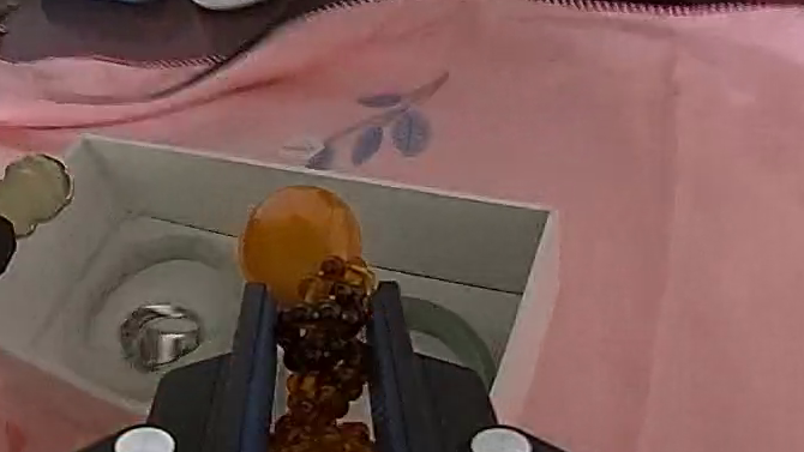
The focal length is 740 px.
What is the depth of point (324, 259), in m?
0.126
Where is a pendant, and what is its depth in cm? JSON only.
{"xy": [31, 187], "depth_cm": 19.1}
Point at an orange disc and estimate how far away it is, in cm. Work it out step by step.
Location: (301, 241)
Edges: (241, 272), (352, 209)
Apparent size = sqrt((352 - 241)^2 + (272 - 209)^2) = 128 px
Real size: about 2.3 cm
Depth = focal length * real size / apparent size = 740 * 2.3 / 128 = 13.3 cm
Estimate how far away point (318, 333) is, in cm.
11.8
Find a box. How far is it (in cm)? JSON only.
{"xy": [535, 289], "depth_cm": 18.5}
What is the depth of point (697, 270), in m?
0.216
